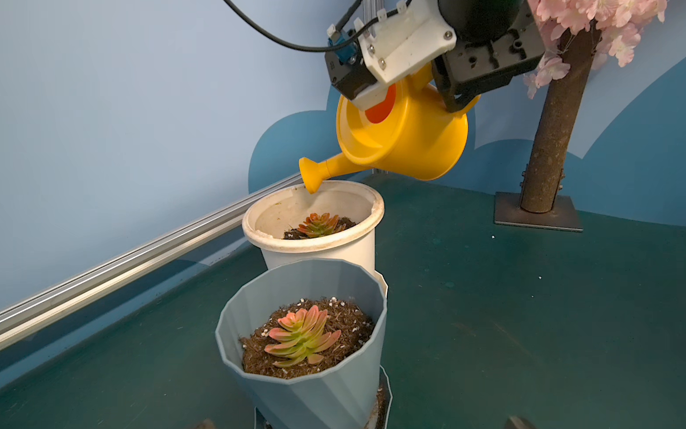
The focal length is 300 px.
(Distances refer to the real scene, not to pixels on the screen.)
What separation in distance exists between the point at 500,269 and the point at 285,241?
33.6cm

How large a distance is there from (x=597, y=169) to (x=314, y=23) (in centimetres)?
60.4

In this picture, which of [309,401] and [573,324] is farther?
[573,324]

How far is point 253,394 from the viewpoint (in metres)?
0.190

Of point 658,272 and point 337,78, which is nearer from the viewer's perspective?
point 337,78

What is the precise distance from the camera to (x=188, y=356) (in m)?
0.363

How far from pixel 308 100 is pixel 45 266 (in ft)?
1.577

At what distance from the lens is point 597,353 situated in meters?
0.299

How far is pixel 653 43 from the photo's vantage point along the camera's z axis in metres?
0.472

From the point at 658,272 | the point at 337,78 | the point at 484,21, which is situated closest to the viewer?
the point at 484,21

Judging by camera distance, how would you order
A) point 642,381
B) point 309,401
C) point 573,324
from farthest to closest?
1. point 573,324
2. point 642,381
3. point 309,401

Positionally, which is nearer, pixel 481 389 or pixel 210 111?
pixel 481 389

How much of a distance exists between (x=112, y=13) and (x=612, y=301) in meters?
0.715

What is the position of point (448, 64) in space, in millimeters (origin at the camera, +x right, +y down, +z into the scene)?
(75, -97, 219)

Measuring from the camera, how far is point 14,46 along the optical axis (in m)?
0.356

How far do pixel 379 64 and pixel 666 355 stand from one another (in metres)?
0.414

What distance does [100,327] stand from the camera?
0.426 meters

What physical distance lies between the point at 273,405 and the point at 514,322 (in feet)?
1.011

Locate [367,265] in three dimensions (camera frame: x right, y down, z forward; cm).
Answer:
(2.9, 5.8, 34.5)

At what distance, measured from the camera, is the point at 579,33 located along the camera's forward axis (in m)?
0.435

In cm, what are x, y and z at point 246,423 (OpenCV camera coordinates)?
(-9.7, 19.7, 28.2)

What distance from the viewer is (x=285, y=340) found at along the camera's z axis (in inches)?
9.47

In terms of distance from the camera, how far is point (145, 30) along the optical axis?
0.433 metres
